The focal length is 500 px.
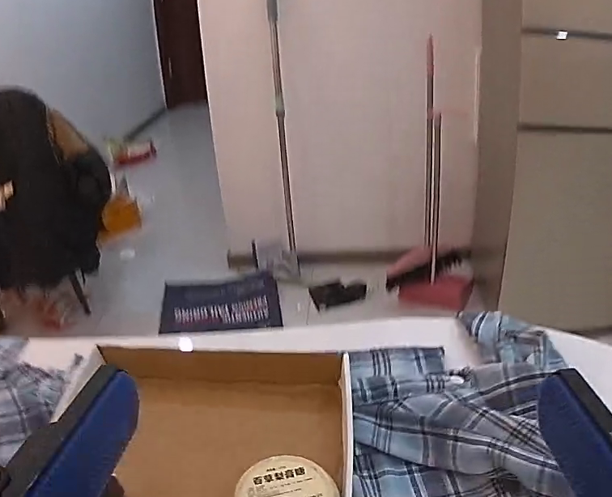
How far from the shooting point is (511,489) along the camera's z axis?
0.326 m

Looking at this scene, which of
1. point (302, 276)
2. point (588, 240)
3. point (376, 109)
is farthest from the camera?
point (302, 276)

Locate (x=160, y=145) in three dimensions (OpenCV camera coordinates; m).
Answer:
(-1.072, -0.748, 3.494)

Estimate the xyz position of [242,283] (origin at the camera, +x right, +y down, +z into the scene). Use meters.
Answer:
(-0.243, 0.135, 1.889)

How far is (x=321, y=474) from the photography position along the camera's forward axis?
1.022ft

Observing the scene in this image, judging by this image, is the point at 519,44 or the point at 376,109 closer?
the point at 519,44

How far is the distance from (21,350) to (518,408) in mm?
533

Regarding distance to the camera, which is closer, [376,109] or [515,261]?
[515,261]

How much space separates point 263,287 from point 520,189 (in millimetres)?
1006

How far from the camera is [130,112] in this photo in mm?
3697

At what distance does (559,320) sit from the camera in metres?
1.441

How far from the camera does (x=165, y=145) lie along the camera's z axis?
3487 mm

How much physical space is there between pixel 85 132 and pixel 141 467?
311.2 cm

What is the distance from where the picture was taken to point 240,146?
175.6cm

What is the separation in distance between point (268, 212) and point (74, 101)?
6.057 feet

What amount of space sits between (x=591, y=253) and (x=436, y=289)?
0.547m

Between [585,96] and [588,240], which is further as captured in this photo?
[588,240]

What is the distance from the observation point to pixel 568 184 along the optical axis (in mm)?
1206

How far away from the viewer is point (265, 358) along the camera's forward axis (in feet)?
1.404

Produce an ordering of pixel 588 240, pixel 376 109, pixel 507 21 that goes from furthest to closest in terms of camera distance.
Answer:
pixel 376 109 → pixel 588 240 → pixel 507 21

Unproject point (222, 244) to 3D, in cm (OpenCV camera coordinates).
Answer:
(-36.9, -1.5, 217.3)

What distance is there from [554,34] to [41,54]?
265.8cm

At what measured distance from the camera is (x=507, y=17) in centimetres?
113.5
